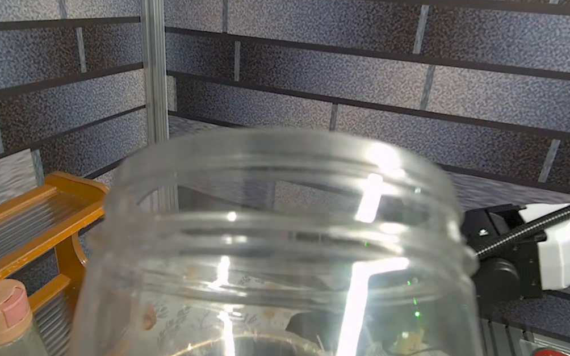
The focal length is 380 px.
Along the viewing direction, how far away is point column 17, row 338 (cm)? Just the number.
34.2

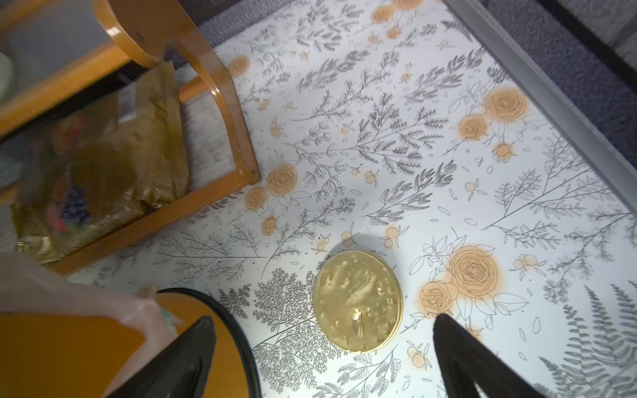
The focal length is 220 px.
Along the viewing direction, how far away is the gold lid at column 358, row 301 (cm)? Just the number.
21.7

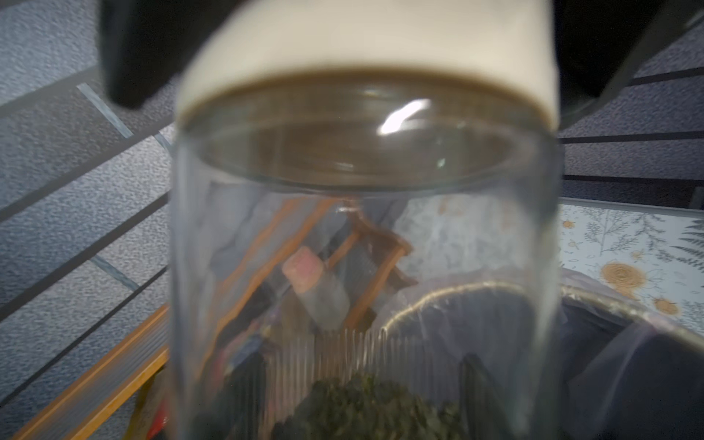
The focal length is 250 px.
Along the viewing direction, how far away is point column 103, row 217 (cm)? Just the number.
35.5

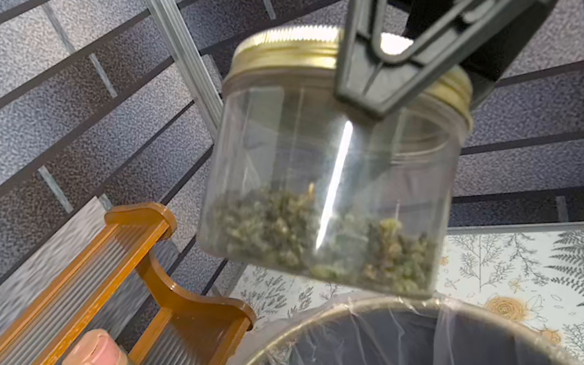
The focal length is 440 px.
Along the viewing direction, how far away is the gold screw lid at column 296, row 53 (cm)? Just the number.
12.9

